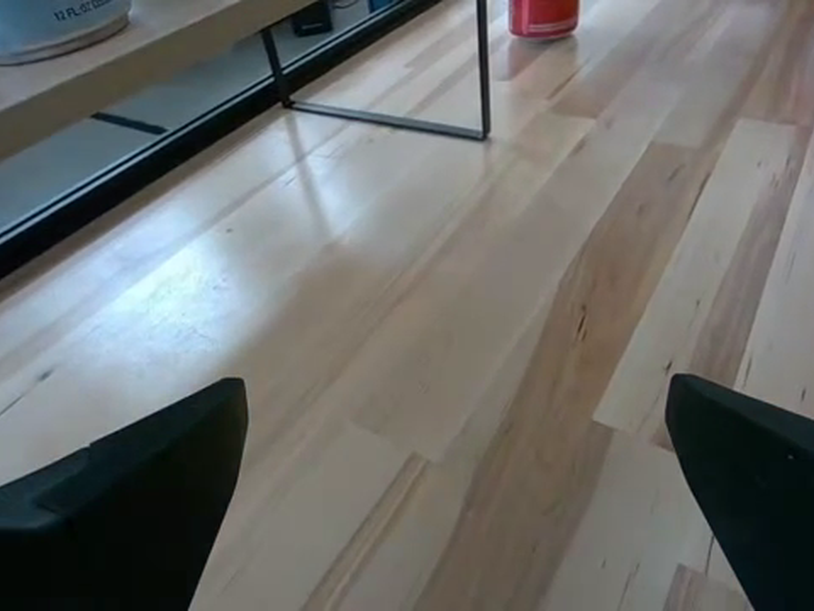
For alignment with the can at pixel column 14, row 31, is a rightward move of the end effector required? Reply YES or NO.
NO
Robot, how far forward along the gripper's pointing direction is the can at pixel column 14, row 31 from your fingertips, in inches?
around 3.6 inches
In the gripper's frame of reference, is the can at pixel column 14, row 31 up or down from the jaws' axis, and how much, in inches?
up: 3.1 inches
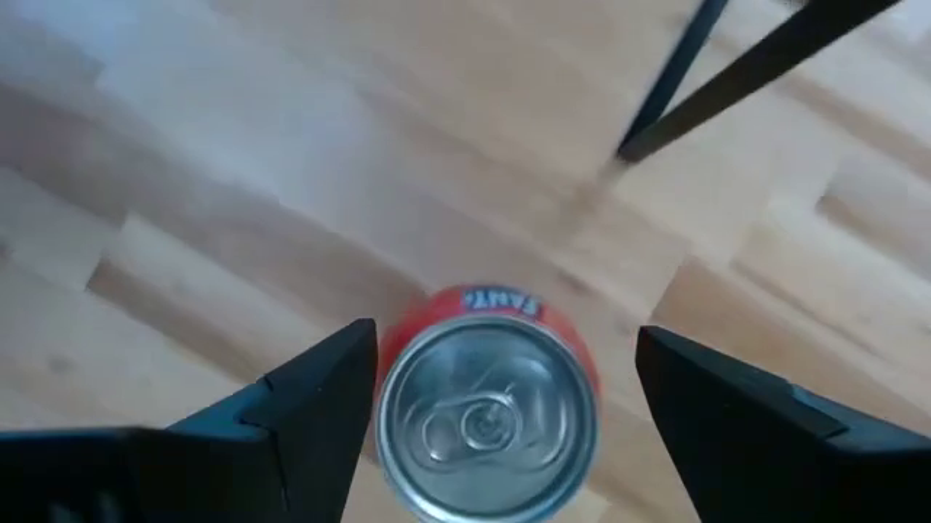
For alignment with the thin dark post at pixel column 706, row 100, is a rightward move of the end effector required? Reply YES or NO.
YES
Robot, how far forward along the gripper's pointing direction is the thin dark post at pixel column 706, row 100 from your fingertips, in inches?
around 2.7 inches
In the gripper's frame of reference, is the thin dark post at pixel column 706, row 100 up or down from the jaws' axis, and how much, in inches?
up: 2.0 inches
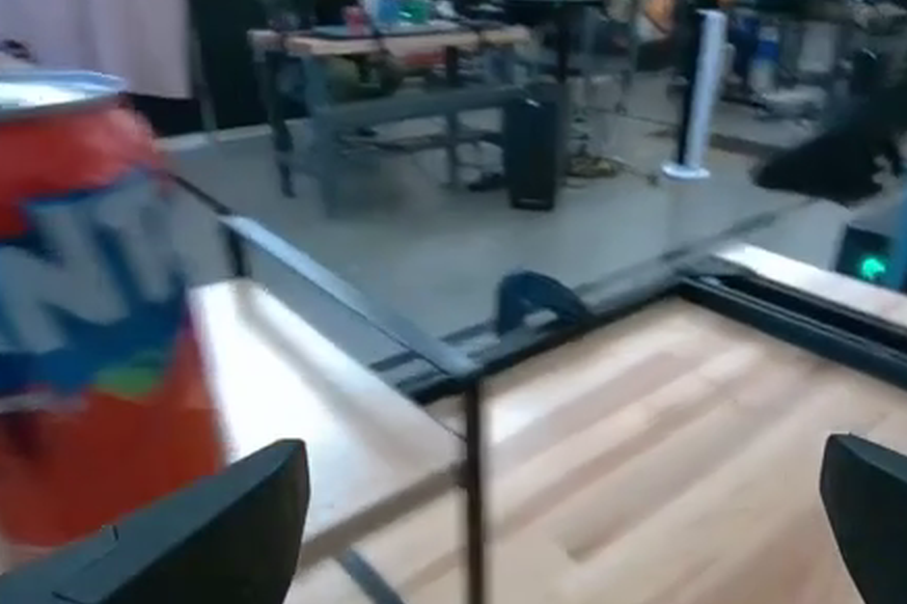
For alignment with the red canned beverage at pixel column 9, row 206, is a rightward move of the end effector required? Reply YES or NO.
NO
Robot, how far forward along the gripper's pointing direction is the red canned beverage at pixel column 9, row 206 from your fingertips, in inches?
around 1.5 inches
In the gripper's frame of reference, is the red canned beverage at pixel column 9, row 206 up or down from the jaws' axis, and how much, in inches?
up: 1.5 inches
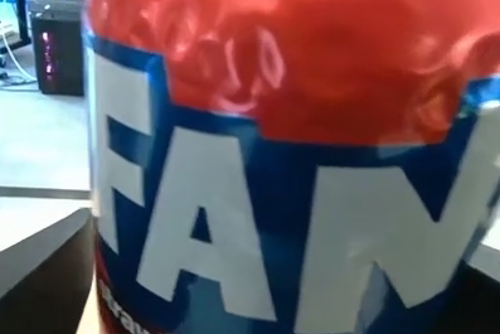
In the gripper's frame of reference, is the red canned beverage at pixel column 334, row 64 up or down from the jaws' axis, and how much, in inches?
up: 1.9 inches
